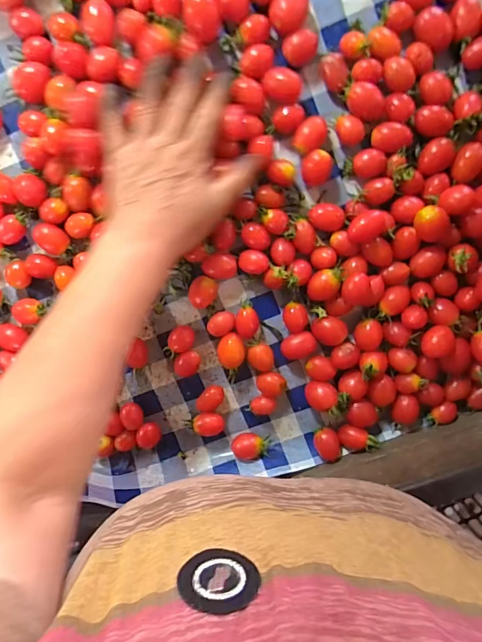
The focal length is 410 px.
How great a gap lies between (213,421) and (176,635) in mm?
242

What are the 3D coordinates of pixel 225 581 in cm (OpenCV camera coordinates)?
(-0.7, 11.5, 18.0)

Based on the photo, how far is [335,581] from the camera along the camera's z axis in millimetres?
192

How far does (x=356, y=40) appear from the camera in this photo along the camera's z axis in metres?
0.336

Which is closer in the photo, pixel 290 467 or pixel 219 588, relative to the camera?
pixel 219 588

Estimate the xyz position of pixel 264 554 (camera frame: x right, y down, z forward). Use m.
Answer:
(0.012, 0.114, 0.198)

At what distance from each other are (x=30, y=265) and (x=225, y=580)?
1.045 feet

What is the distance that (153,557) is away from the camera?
18.6 centimetres

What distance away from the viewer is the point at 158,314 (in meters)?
0.396

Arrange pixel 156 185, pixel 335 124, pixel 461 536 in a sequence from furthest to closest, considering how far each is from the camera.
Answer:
pixel 335 124
pixel 156 185
pixel 461 536

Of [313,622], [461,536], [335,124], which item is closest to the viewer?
[313,622]

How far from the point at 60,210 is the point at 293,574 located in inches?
13.11

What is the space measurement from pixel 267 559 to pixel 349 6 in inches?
16.60

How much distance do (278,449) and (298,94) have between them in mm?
332

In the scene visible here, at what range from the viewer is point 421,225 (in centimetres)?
34.1

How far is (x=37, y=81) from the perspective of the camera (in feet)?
1.145

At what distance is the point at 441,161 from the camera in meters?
0.346

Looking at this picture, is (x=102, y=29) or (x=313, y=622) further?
(x=102, y=29)

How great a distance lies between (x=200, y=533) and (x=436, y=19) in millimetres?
421

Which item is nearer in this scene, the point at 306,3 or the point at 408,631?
the point at 408,631

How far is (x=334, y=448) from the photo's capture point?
390 millimetres

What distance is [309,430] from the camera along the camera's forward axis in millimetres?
408

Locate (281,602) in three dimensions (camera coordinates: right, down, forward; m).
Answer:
(0.018, 0.122, 0.176)
